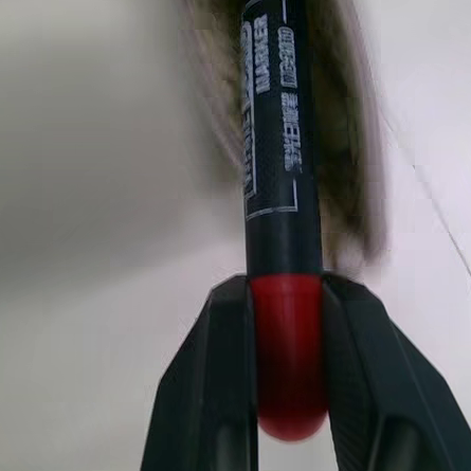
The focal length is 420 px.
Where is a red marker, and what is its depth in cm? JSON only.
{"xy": [278, 154], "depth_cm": 9.6}
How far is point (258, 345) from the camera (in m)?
0.08
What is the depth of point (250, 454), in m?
0.06
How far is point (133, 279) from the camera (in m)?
0.14
